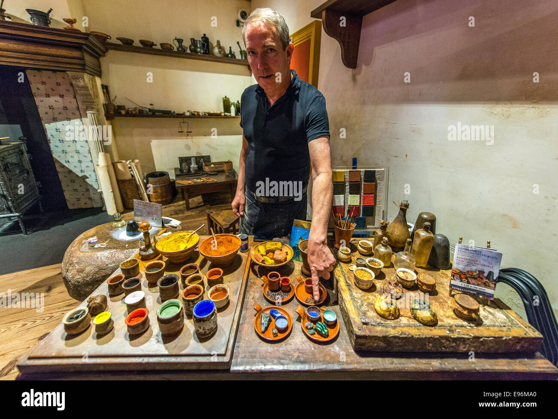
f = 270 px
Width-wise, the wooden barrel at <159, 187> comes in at 0.3 m.
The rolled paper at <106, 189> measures 0.1 m across.
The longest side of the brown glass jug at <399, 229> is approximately 0.2 m.
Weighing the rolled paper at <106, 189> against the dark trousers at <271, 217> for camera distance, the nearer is the dark trousers.
